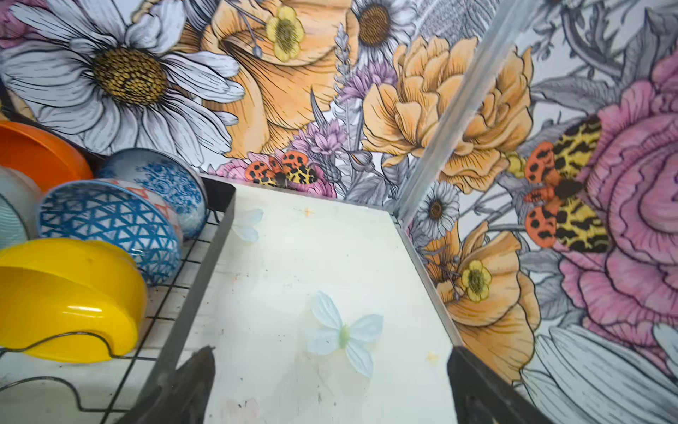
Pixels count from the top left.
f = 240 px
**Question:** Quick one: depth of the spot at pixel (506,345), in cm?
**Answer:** 34.4

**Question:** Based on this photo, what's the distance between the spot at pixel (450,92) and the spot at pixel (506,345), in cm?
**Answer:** 42.5

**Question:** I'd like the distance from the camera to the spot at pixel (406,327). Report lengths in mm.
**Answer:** 343

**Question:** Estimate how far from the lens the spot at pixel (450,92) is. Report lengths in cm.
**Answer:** 46.5

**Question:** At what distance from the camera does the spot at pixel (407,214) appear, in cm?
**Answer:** 60.0

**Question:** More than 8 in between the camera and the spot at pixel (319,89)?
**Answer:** Yep

